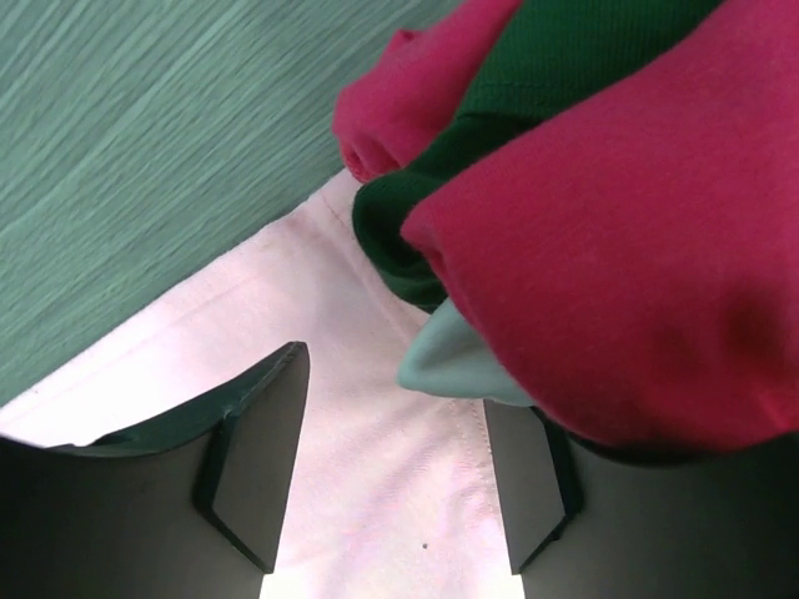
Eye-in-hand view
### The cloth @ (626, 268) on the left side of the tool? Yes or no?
No.

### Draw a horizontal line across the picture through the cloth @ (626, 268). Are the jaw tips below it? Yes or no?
Yes.

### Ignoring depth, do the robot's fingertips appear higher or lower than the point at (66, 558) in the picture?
Higher.

